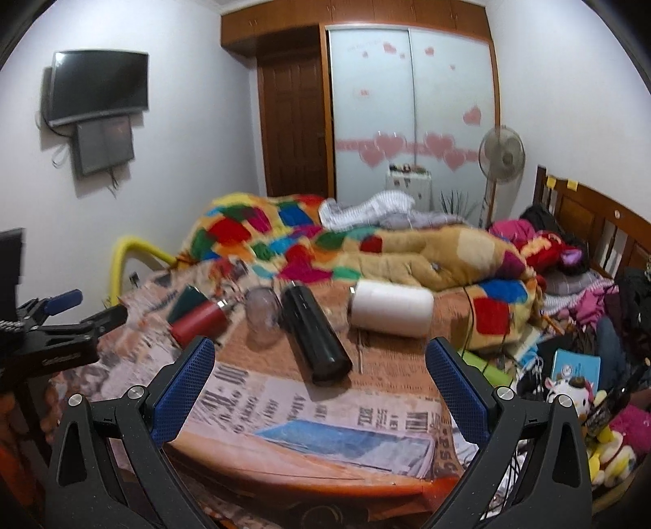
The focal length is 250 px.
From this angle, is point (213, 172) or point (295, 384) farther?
point (213, 172)

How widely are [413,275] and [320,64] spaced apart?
2671mm

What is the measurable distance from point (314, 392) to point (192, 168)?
1973 millimetres

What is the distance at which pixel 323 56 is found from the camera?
5.146 ft

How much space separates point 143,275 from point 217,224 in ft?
2.909

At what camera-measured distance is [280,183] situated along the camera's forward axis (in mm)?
2917

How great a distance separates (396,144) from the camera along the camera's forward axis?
186.9cm

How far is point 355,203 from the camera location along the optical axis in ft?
7.245

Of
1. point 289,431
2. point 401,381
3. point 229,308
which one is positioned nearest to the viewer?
point 289,431

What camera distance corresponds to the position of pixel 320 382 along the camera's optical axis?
0.340 metres

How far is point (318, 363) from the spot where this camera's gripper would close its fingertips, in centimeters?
20.4

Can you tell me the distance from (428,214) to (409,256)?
0.250 meters

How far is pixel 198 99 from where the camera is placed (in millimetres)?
1579

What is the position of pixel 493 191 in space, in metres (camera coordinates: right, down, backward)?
(1.523, -0.668, -1.711)

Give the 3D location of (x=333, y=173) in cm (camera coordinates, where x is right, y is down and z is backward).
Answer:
(13.5, -84.0, -210.2)

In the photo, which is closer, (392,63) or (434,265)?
(434,265)

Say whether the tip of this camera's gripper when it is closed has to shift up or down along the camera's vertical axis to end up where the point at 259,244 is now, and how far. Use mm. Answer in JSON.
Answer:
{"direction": "up", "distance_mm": 128}

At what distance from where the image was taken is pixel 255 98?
239.6 cm

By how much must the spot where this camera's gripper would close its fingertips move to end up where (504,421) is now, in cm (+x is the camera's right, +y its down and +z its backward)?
(5.7, 1.1, 7.8)

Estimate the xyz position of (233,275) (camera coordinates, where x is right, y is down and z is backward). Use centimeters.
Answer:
(-23.8, 1.9, -68.3)

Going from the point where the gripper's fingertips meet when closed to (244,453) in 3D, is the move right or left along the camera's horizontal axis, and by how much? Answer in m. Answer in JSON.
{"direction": "left", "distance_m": 0.095}

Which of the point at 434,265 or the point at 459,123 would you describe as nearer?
the point at 434,265

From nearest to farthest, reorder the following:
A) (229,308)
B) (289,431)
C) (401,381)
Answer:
(289,431)
(401,381)
(229,308)

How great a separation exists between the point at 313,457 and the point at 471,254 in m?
0.647

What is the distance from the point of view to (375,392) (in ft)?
1.053

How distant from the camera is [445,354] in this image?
0.097 metres

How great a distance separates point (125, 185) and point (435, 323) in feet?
5.366
